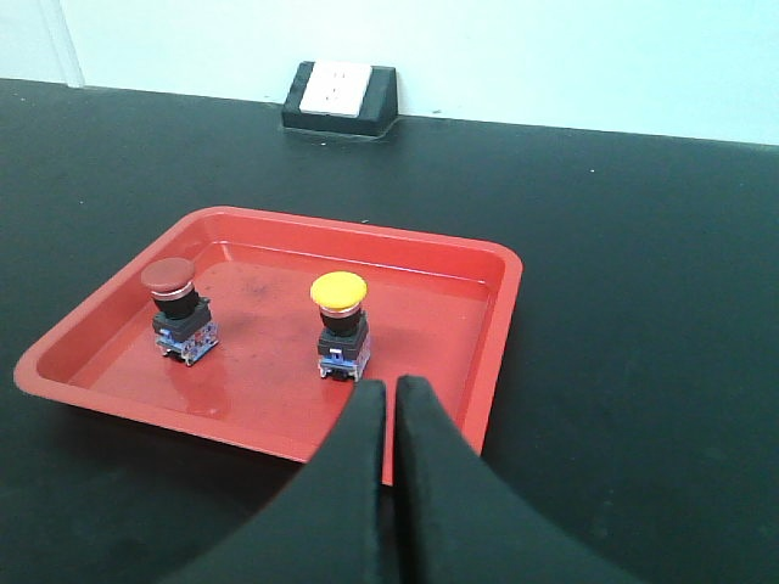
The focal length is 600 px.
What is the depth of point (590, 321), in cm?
49.5
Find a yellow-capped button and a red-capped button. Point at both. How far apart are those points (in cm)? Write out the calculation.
Yellow-capped button: at (336, 291), depth ~ 41.2 cm
Red-capped button: at (168, 274), depth ~ 43.3 cm
Gap across the image ~ 12.2 cm
Depth gap = 43.3 - 41.2 = 2.1 cm
Straight-line distance = sqrt(gap across the image**2 + depth gap**2) = sqrt(12.2**2 + 2.1**2) = 12.4 cm
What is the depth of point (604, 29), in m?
0.747
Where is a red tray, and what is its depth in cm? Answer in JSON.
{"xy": [442, 292], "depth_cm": 53.2}
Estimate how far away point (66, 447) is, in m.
0.408
